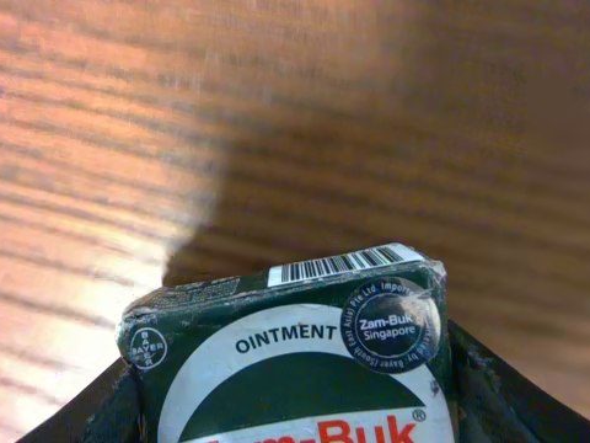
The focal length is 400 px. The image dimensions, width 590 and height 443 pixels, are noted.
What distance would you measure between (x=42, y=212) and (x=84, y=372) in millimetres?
43

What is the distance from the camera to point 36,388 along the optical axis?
10.6cm

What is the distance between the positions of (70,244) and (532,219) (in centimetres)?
11.3

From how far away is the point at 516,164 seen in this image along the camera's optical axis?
0.092m

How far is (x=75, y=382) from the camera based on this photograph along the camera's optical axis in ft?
0.344

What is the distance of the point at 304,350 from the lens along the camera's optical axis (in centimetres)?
6.9

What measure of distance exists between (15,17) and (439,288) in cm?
11.1

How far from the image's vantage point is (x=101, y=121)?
0.310ft

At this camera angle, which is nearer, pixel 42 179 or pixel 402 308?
pixel 402 308

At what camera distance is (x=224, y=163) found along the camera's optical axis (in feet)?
0.311

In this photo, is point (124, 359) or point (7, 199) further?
point (7, 199)

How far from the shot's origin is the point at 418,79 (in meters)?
0.090

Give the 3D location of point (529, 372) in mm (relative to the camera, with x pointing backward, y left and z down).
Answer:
(-100, -58, 38)

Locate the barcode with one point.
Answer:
(347,263)

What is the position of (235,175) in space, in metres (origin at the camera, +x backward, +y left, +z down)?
(-0.095, 0.014, -0.011)

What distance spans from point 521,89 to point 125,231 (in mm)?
99

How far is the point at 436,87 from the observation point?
9.1 centimetres

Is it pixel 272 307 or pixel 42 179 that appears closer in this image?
pixel 272 307

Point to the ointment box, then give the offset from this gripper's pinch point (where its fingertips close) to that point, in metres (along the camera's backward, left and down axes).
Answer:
(280,351), offset (0.026, 0.001, -0.012)
